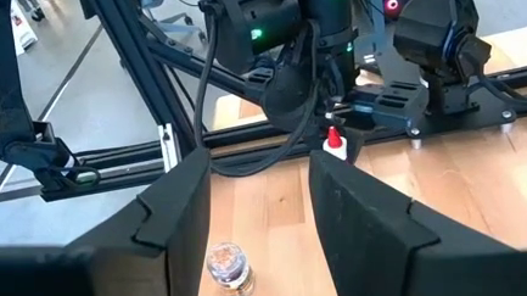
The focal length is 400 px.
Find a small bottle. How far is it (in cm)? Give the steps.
Pixel: (230, 268)
Edges: (215, 281), (246, 260)
Size in pixels = √((246 − 215)² + (281 − 260)²) = 37 px
Physical size ≈ 3.9 cm
Distance = focal length × physical size ÷ size in pixels = 400 × 3.9 ÷ 37 = 42.2 cm
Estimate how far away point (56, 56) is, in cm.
360.2
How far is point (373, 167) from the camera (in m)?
0.512
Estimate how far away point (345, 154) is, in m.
0.428
